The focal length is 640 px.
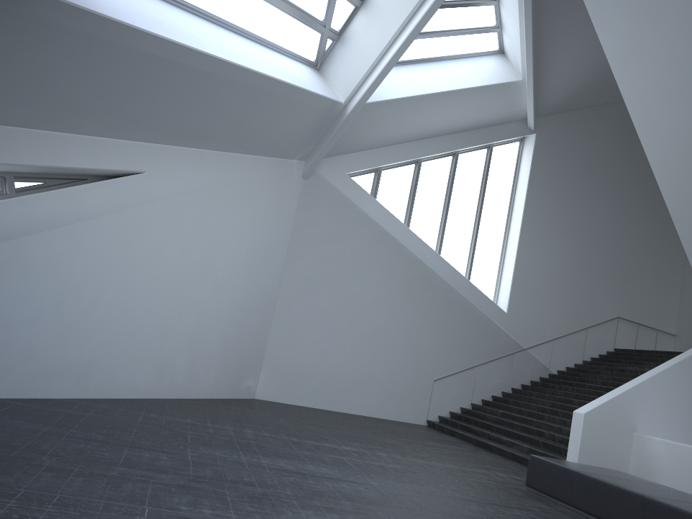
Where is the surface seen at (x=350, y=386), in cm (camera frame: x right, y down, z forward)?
(12, 331, 1669)

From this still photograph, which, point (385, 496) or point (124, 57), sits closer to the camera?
point (385, 496)

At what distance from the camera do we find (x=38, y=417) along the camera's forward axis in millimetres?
7382

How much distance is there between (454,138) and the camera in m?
18.7

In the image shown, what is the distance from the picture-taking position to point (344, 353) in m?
16.6

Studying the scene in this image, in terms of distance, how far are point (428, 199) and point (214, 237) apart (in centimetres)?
828

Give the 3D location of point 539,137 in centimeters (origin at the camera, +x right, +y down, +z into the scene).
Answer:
(621, -391, 2049)

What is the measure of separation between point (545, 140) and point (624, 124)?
413 cm

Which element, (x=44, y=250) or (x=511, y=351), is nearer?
(x=44, y=250)

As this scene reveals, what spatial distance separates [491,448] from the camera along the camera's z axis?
14.2 m

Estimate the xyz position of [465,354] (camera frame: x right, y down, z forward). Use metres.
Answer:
(3.51, 2.78, 18.67)

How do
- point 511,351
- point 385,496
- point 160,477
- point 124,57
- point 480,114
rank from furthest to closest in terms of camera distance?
point 511,351, point 480,114, point 124,57, point 385,496, point 160,477

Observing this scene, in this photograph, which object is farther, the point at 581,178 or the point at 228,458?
the point at 581,178

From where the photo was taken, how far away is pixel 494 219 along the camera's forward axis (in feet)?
66.4

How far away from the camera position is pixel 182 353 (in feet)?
39.4

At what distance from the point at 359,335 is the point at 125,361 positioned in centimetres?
756

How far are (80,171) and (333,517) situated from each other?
6461mm

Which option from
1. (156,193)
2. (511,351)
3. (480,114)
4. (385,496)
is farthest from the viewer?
(511,351)

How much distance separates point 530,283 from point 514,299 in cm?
84

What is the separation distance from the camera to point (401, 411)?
17462 mm

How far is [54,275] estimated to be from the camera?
8.68 metres

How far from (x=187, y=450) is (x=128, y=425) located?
1332mm

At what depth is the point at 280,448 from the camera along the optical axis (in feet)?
28.5
